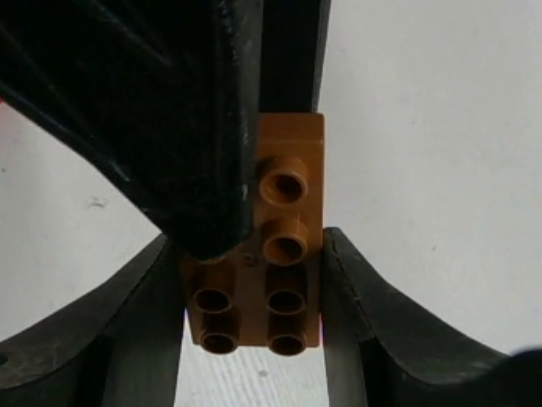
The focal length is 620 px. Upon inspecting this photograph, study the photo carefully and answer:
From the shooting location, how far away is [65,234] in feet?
1.036

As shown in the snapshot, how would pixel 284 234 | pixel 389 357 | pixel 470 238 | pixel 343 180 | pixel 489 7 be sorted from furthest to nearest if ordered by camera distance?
1. pixel 489 7
2. pixel 470 238
3. pixel 343 180
4. pixel 284 234
5. pixel 389 357

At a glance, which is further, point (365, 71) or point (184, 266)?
point (365, 71)

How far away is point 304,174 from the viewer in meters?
0.113

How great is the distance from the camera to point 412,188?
388 mm

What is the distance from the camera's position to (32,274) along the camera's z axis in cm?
30.9

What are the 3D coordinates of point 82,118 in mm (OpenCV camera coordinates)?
(-30, -14, 99)

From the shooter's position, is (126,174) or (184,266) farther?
(184,266)

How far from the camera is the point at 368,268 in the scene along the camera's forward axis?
11.5 centimetres

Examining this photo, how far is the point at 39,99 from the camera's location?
9.6 centimetres

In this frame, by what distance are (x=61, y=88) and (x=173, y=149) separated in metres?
0.020

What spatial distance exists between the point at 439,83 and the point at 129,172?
33.8cm

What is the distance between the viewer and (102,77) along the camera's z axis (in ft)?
0.311

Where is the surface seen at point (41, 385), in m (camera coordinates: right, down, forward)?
(-0.023, 0.018, 0.062)

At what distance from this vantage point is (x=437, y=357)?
0.074 metres

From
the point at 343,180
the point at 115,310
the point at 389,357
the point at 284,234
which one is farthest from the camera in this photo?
the point at 343,180

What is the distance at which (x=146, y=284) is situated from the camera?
10.8 cm

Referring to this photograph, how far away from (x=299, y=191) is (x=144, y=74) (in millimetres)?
38

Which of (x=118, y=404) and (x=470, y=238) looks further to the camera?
(x=470, y=238)

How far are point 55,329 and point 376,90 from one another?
327 millimetres

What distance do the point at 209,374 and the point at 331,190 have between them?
0.410 feet

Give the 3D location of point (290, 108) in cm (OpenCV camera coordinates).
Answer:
(0.4, -2.1, 13.3)

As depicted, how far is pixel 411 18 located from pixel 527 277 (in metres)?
0.188
